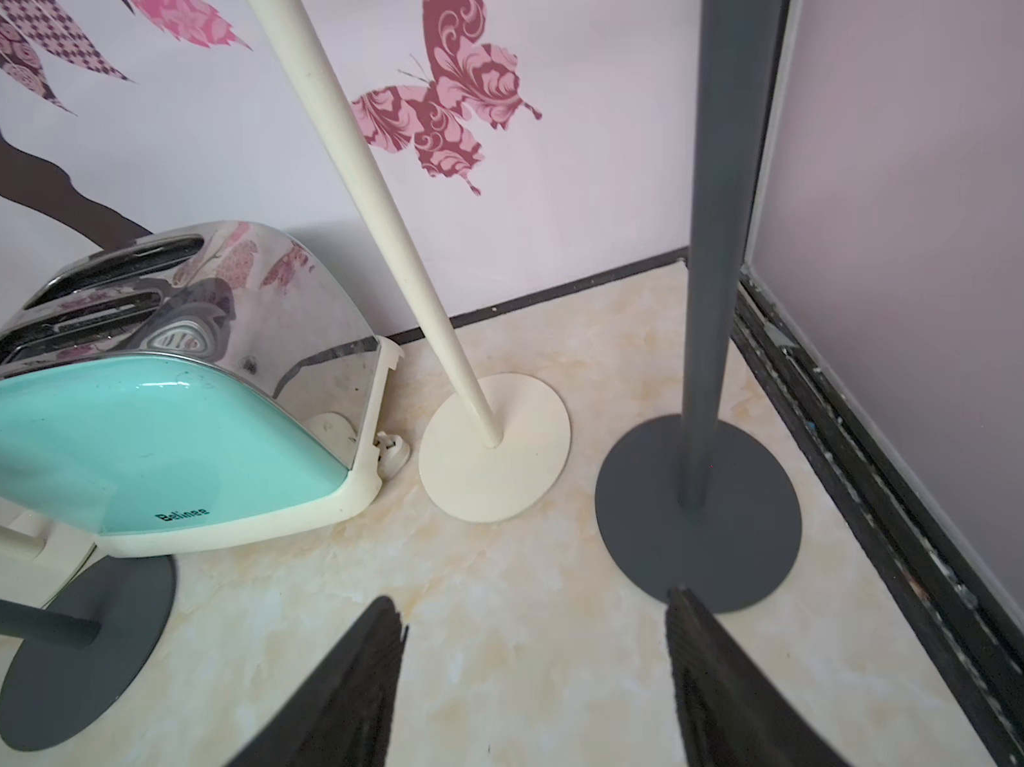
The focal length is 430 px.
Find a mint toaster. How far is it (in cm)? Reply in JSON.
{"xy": [163, 408], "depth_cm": 25.9}
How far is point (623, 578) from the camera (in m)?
0.300
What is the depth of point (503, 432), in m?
0.389
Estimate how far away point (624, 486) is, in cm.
33.6
